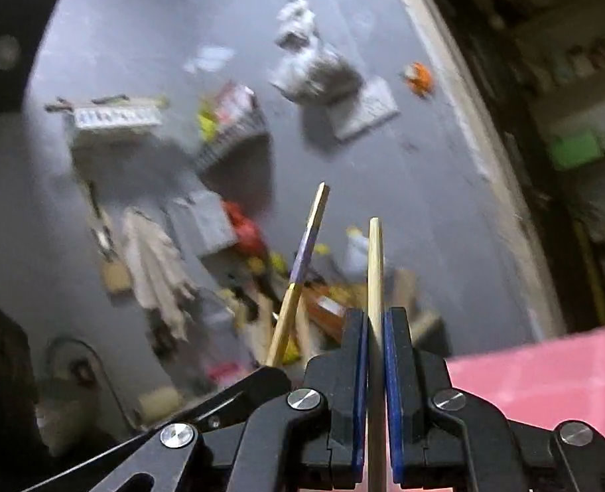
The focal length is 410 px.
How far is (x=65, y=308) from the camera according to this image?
82.4 cm

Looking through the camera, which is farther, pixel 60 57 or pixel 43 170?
pixel 60 57

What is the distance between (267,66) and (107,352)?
0.85 m

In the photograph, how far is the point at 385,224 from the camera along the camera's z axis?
935mm

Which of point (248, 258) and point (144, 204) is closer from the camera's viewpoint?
point (144, 204)

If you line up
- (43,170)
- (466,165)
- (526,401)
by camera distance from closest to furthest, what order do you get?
(526,401), (466,165), (43,170)

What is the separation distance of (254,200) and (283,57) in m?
0.42

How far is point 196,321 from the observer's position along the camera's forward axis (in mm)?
1056

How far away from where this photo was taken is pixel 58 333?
0.80 metres

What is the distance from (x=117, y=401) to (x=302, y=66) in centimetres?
83.6

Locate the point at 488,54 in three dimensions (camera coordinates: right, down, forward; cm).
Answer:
(71.4, -75.4, 135.4)

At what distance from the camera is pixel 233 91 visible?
109.3 cm

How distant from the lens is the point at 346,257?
103.0 centimetres

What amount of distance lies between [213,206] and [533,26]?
174.4 cm

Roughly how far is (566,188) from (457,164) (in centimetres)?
124.1

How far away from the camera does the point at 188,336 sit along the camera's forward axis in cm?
102.6

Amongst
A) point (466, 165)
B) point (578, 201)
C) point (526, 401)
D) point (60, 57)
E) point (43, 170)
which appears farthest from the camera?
point (578, 201)

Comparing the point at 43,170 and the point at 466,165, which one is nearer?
the point at 466,165

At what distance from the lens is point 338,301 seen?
0.99 m

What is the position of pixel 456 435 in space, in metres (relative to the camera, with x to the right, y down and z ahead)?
(0.030, 0.039, 0.073)

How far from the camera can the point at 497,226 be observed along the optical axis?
0.77 metres

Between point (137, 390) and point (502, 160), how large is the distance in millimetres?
977

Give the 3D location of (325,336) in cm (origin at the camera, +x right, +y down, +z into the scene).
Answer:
(5.1, 21.7, 96.8)
